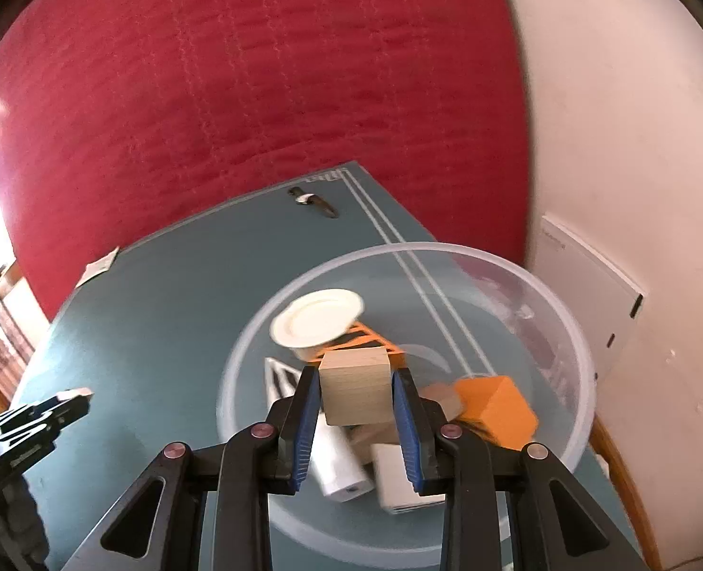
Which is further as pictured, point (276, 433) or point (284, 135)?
point (284, 135)

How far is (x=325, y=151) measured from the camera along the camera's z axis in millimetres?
603

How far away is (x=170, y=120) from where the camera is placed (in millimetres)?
488

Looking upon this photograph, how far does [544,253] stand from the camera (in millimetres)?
754

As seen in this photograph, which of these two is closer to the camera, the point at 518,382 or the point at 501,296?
the point at 518,382

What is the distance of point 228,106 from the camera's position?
1.661 feet

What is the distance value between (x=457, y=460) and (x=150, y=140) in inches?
30.18

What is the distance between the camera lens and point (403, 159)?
2.087 ft

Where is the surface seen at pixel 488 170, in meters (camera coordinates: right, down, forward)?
(0.364, -0.311, 0.678)

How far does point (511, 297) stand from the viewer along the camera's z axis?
0.644 feet

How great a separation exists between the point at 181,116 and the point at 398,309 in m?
0.633

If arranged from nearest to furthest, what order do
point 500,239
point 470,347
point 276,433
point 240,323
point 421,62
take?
1. point 276,433
2. point 470,347
3. point 240,323
4. point 421,62
5. point 500,239

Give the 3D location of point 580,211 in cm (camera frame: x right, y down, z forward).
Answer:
(58.3, -19.6, 56.4)

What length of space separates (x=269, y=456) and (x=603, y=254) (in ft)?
2.587

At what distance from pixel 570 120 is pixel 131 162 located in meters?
1.065

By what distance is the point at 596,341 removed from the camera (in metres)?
0.568

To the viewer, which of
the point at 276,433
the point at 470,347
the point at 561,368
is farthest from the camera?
the point at 470,347

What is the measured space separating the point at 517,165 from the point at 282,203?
2.121 ft

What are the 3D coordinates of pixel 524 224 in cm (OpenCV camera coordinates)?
(54.2, -19.7, 79.3)

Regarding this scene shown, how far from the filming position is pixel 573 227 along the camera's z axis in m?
0.607

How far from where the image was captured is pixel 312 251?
34.2 cm

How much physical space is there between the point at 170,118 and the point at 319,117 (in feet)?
1.130

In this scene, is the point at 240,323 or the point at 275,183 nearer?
the point at 240,323
